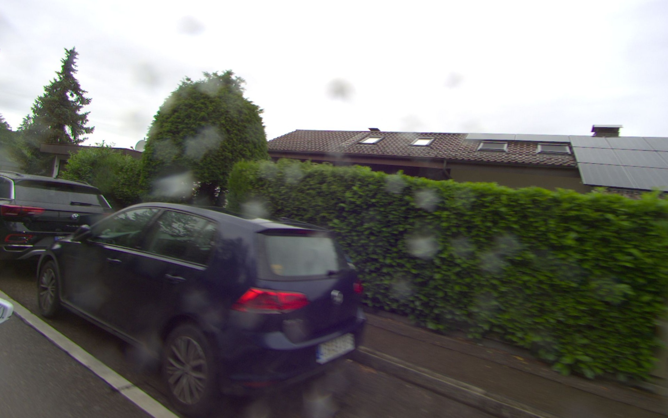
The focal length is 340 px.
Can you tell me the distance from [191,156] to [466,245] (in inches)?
253

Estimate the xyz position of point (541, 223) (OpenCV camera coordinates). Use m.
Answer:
(2.49, 0.06, 4.16)

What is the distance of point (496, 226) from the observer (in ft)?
14.4

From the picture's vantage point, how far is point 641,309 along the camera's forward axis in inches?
144

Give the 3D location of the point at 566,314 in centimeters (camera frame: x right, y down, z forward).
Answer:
(266, 106, 395)

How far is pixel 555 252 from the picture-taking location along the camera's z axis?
13.4 ft

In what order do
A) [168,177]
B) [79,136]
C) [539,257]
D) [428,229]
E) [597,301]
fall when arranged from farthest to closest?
1. [79,136]
2. [168,177]
3. [428,229]
4. [539,257]
5. [597,301]

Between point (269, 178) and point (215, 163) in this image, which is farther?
point (215, 163)

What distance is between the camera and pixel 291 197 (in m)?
6.21

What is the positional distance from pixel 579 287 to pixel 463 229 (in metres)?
1.41

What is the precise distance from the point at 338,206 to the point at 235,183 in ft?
8.54

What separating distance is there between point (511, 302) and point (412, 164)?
9186mm

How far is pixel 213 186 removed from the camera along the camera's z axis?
9.28m

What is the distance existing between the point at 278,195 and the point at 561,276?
14.7 ft

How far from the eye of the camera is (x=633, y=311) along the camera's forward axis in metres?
3.71

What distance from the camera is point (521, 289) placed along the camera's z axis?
4247mm

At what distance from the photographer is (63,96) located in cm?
1834

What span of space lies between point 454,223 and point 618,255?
1.75m

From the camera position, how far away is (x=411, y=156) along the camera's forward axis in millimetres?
12846

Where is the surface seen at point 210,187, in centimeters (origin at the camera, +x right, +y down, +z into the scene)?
(-344, -81, 947)

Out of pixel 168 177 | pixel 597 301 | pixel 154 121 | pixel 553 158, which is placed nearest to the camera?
pixel 597 301

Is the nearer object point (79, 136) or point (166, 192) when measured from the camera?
point (166, 192)

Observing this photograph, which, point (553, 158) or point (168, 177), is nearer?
point (168, 177)
